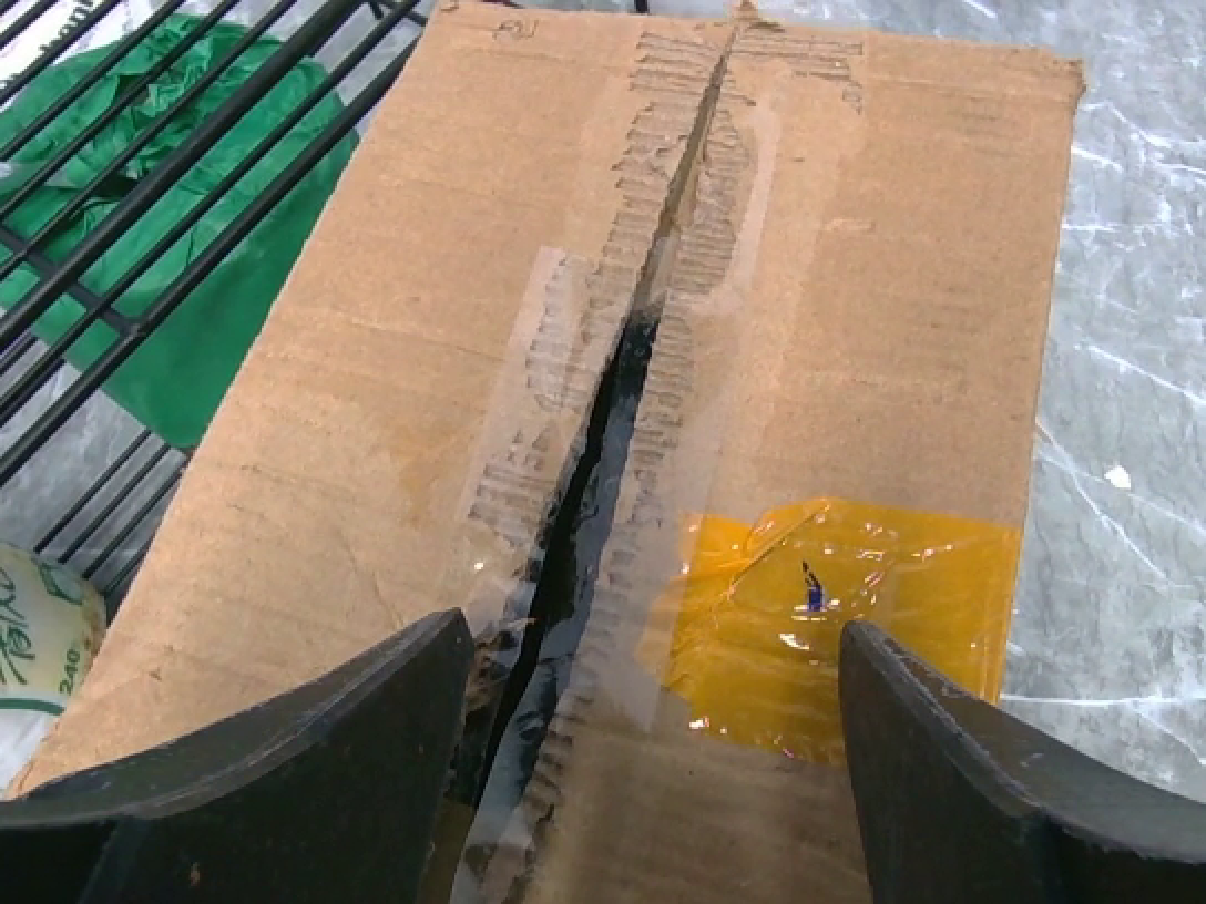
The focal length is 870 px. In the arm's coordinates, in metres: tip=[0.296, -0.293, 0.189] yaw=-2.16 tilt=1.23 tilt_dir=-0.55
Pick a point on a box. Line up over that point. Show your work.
Box: at (828, 209)
Where the gripper would land: (650, 641)
Offset right in the image ≈ 0.034 m
Offset up in the image ≈ 0.088 m
Image right, in the arm's axes = (cos(yaw), sin(yaw)) = (cos(-2.16), sin(-2.16)) = (-0.556, -0.831)
Image up, in the arm's axes = (-sin(yaw), cos(yaw)) = (0.831, -0.556)
Move = offset right × image right + offset up × image up = 0.034 × (-0.556, -0.831) + 0.088 × (0.831, -0.556) = (0.054, -0.077) m
Goal = tip + move = (0.296, -0.293) + (0.054, -0.077) = (0.350, -0.370) m
Distance to move = √(0.054² + (-0.077)²) = 0.094 m
Lined up to begin with (within 0.02 m)? 0.094 ≥ 0.02, so no
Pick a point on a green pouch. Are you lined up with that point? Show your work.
Green pouch: at (171, 382)
Where the gripper would land: (650, 641)
Offset right in the image ≈ -0.177 m
Offset up in the image ≈ 0.110 m
Image right, in the arm's axes = (cos(yaw), sin(yaw)) = (cos(-2.16), sin(-2.16)) = (-0.556, -0.831)
Image up, in the arm's axes = (-sin(yaw), cos(yaw)) = (0.831, -0.556)
Move = offset right × image right + offset up × image up = -0.177 × (-0.556, -0.831) + 0.110 × (0.831, -0.556) = (0.190, 0.086) m
Goal = tip + move = (0.296, -0.293) + (0.190, 0.086) = (0.486, -0.207) m
Distance to move = √(0.190² + 0.086²) = 0.209 m
Lined up (within 0.02 m)? 0.209 ≥ 0.02, so no
